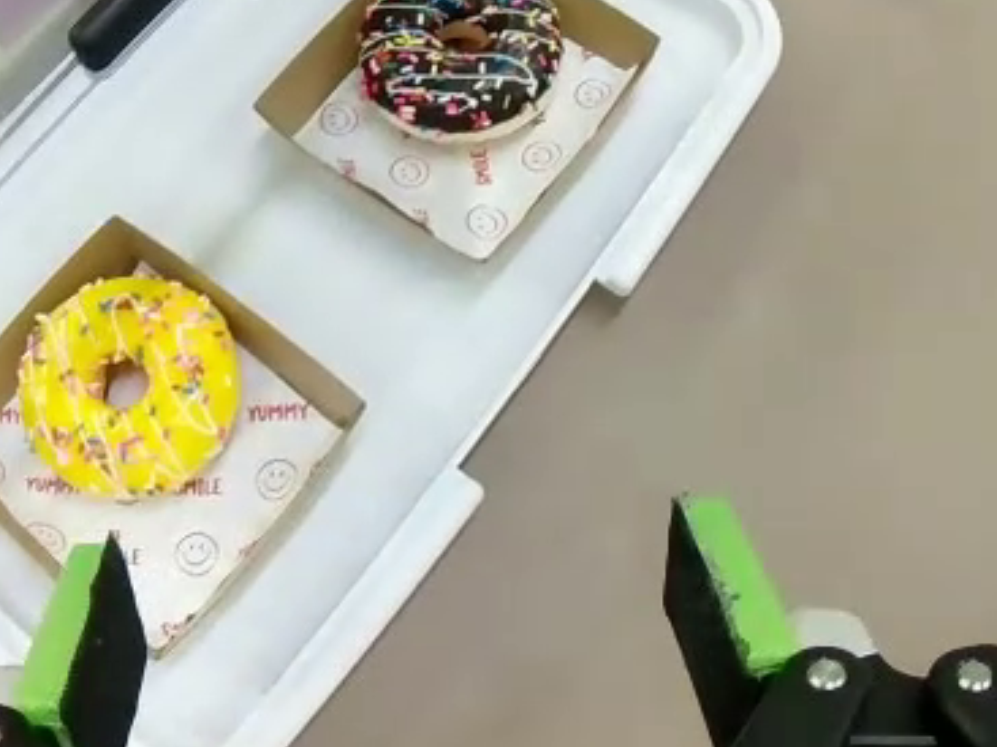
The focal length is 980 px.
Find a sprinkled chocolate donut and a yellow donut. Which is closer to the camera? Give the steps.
Sprinkled chocolate donut: pixel (460, 42), depth ≈ 43.6 cm
Yellow donut: pixel (115, 454), depth ≈ 37.2 cm
Compare the depths: 37.2 < 43.6
Closer to the camera: yellow donut
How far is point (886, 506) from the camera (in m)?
0.371
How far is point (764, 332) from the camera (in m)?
0.408
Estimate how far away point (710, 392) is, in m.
0.399
